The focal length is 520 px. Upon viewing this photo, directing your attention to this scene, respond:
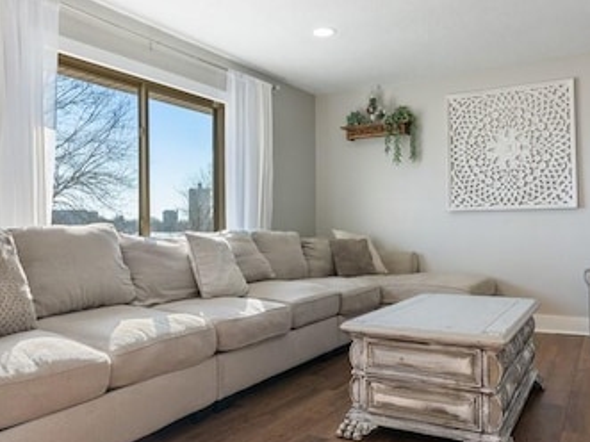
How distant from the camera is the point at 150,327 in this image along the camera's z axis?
2.29 meters

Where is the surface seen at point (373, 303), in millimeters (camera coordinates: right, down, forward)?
(631, 656, 4139)

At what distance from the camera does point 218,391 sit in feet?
8.48

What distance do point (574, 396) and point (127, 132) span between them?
126 inches

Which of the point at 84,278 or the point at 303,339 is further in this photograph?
the point at 303,339

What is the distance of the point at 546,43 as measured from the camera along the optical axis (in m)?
3.95

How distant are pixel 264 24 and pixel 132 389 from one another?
2.53 meters

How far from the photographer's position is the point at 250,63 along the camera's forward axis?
449 centimetres

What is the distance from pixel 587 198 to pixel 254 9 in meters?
3.06

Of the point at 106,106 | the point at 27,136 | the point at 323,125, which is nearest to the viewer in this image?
the point at 27,136

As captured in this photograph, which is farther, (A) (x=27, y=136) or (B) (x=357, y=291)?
(B) (x=357, y=291)

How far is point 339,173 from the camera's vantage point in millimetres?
5459

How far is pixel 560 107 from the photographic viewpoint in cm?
428

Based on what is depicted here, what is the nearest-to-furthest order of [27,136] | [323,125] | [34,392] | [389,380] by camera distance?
[34,392] → [389,380] → [27,136] → [323,125]

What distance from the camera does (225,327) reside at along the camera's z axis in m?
2.59

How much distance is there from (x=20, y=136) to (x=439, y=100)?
3580 millimetres

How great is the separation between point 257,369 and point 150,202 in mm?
1558

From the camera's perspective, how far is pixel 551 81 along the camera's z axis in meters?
4.32

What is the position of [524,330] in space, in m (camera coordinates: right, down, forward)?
(1.16, 0.55, 2.60)

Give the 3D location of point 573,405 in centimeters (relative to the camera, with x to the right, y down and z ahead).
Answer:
(141, 93, 260)

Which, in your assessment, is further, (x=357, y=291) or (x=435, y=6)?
(x=357, y=291)

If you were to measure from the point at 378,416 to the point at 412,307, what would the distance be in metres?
0.66

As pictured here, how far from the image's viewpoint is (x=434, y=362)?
2141 mm
